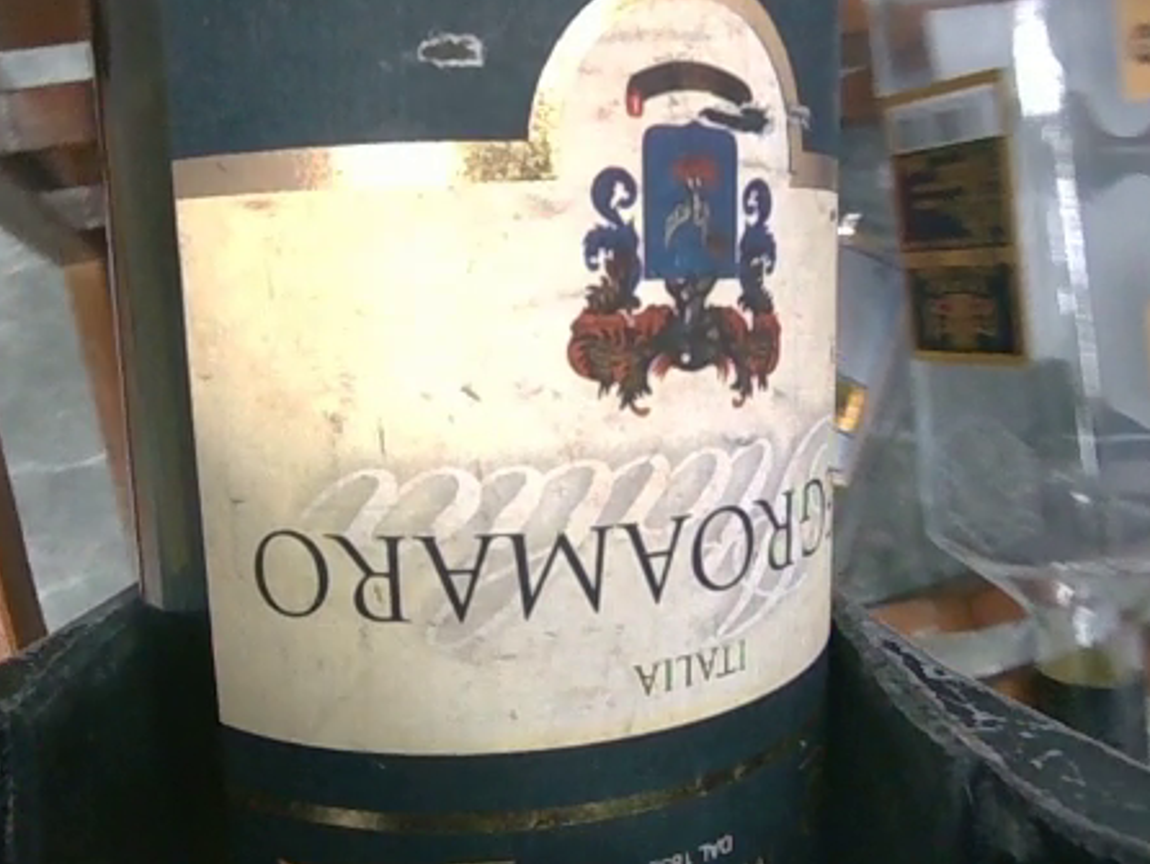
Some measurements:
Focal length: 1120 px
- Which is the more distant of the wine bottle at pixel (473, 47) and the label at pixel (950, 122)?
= label
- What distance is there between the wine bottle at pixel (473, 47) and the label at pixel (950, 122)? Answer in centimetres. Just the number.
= 22.4
